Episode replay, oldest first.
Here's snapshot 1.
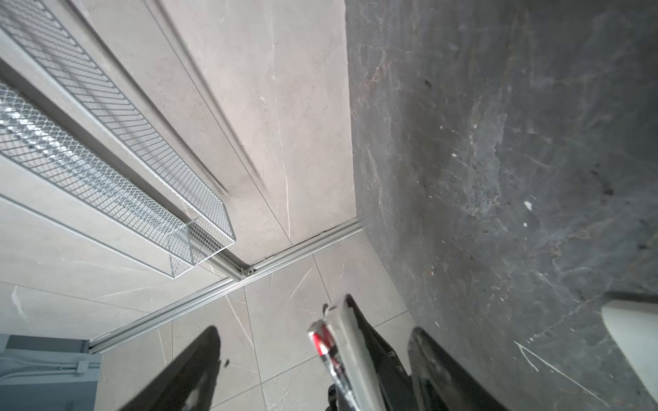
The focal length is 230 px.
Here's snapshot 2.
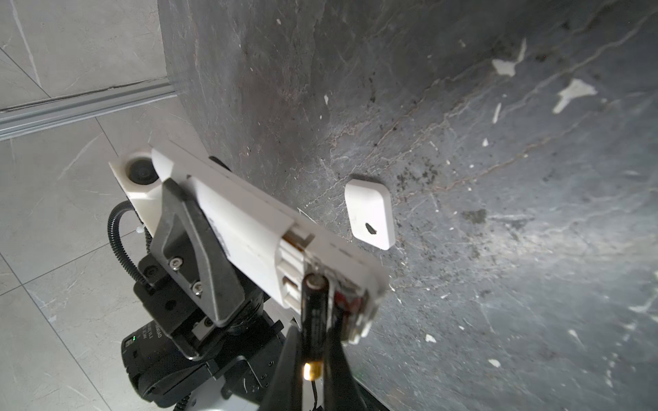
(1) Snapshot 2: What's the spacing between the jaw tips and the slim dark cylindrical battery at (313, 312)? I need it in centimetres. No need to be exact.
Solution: 3 centimetres
